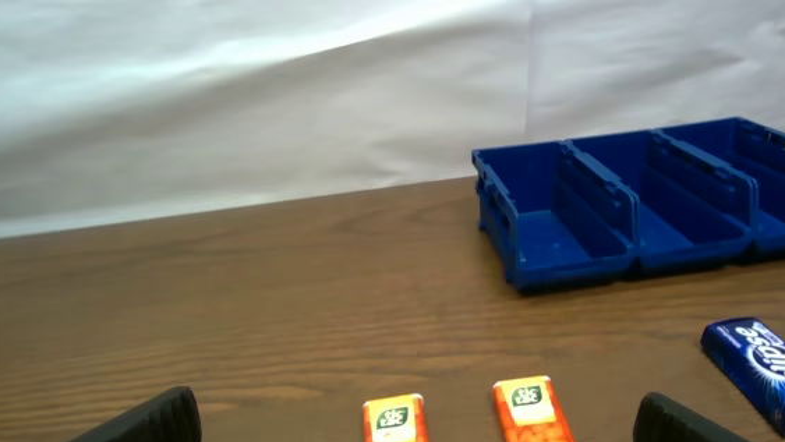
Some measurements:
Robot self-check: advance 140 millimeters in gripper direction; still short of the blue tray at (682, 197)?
yes
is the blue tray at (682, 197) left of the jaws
no
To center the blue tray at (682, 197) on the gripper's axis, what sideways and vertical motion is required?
right 243 millimeters; down 73 millimeters
